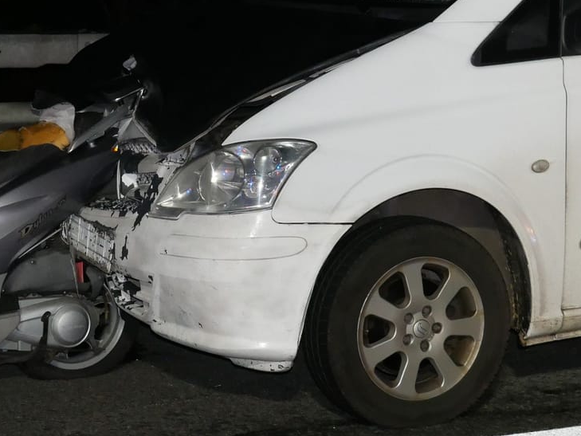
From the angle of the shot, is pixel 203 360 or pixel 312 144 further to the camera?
pixel 203 360

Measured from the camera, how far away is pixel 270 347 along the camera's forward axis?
5.06 meters

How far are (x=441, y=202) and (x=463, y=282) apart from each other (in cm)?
27

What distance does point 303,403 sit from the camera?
562 cm

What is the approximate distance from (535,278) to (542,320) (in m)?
0.16

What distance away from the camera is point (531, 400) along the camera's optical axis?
5644 mm

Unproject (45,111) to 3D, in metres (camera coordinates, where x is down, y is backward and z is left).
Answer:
(-0.36, -5.77, 0.82)

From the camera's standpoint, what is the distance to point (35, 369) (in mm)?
5784

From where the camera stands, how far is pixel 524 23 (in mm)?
5244

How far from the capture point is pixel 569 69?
5266 millimetres

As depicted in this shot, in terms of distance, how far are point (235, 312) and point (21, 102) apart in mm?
3462

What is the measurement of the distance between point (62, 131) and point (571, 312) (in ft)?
5.73

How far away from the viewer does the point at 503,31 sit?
5213 mm

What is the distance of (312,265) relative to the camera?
505 centimetres

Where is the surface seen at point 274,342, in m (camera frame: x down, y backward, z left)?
(0.36, -5.06, 0.05)

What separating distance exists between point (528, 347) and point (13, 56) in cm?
311

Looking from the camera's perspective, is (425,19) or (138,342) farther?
(138,342)

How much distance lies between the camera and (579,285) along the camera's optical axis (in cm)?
543

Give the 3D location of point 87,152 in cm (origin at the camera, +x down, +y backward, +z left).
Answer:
(-21, -555, 66)

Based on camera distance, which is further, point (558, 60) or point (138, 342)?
point (138, 342)

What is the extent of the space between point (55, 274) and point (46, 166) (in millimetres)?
358
